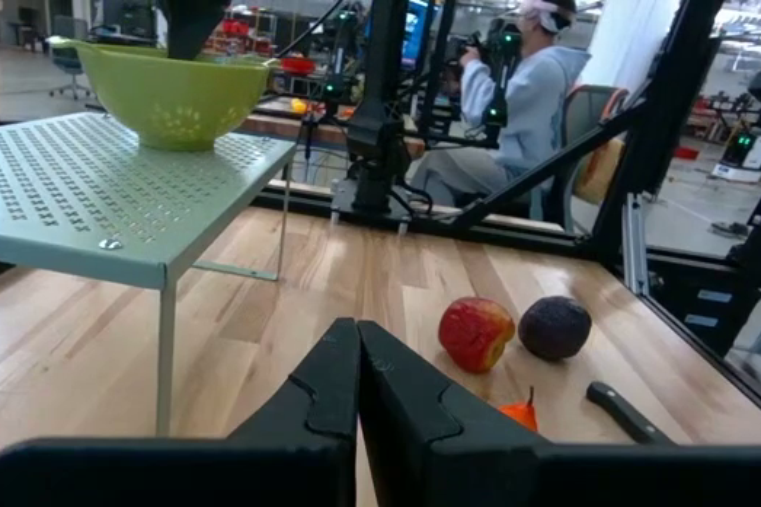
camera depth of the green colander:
32.7 cm
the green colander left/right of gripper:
left
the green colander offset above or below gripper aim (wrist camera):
up: 5.2 cm
